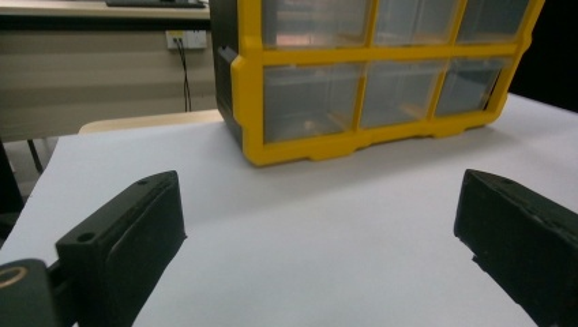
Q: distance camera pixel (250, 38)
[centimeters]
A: 24.4 cm, roughly.
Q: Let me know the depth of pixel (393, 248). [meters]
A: It's roughly 0.233 m from the lens.
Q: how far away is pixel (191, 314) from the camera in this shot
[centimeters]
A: Depth: 18.1 cm.
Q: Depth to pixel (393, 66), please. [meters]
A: I'd estimate 0.322 m.
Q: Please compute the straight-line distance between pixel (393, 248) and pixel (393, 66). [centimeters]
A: Close to 19.7 cm.
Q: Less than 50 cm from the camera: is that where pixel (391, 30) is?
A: yes
